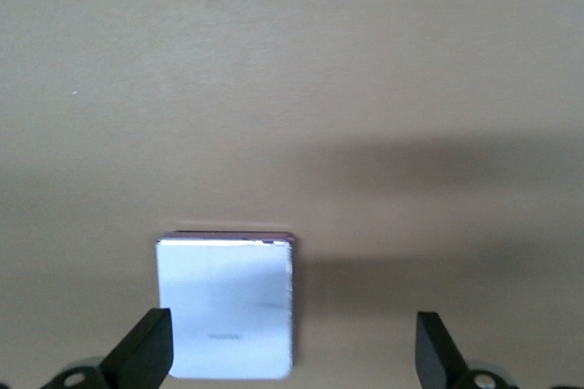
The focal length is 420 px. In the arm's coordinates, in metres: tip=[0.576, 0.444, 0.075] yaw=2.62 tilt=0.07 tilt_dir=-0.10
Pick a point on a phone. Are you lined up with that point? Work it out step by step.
Phone: pixel (227, 306)
Where the gripper would land: (314, 252)
Error right in the image ≈ -0.050 m
Error up in the image ≈ -0.029 m
Image right, in the arm's axes = (cos(yaw), sin(yaw)) = (cos(2.62), sin(2.62)) = (-0.867, 0.498)
Image up, in the arm's axes = (-sin(yaw), cos(yaw)) = (-0.498, -0.867)
Move = error right · image right + error up · image up = -0.050 · (-0.867, 0.498) + (-0.029) · (-0.498, -0.867) = (0.058, 0.000) m
Goal = tip + move = (0.576, 0.444) + (0.058, 0.000) = (0.634, 0.444) m
Distance to move = √(0.058² + 0.000²) = 0.058 m
Lined up (within 0.02 m)? 0.058 ≥ 0.02, so no
